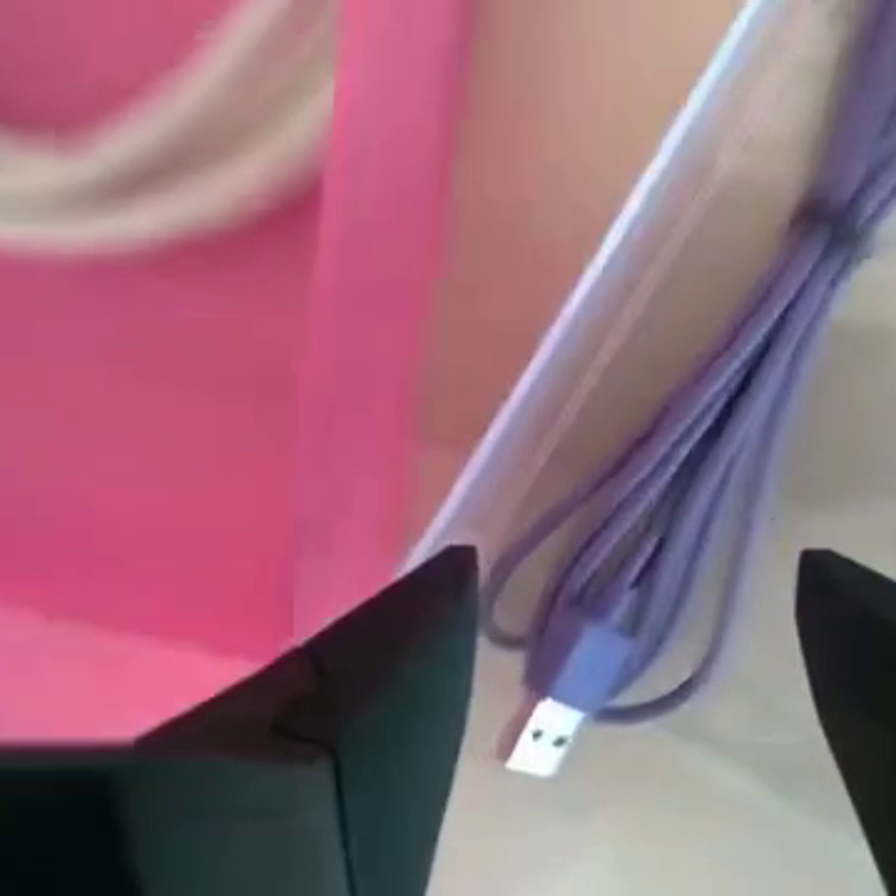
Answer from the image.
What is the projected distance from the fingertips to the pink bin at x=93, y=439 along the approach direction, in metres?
0.058

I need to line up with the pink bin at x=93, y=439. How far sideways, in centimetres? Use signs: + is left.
10.8

